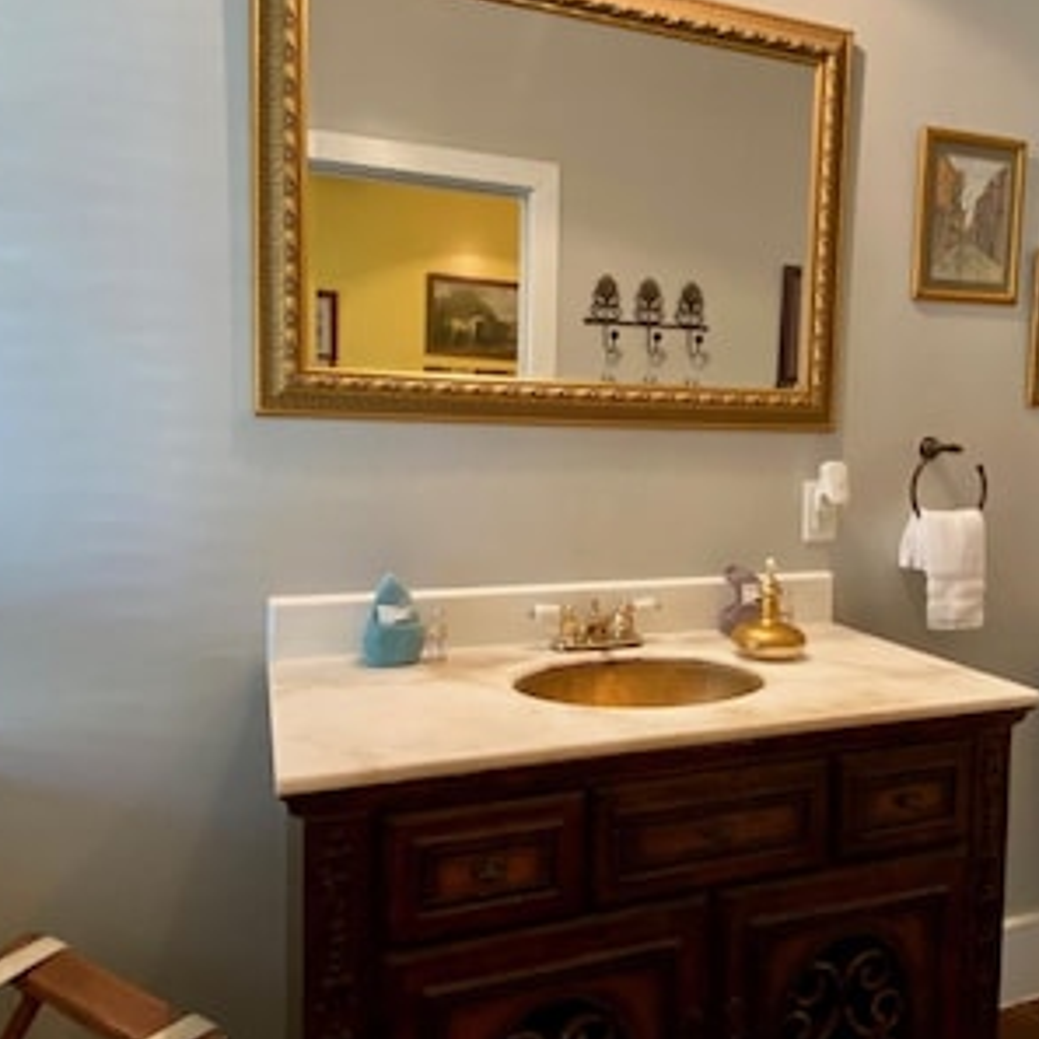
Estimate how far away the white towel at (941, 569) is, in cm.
191.9
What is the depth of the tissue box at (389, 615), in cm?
154.6
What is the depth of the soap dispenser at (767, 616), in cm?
171.4
